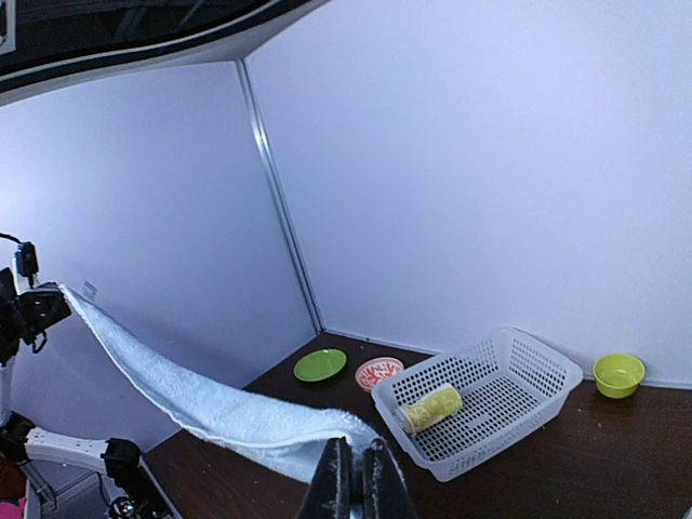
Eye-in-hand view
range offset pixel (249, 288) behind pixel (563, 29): 593mm.
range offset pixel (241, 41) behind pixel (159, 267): 1546mm.
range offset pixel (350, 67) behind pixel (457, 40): 189mm.
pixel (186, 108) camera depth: 909mm.
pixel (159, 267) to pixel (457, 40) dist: 882mm.
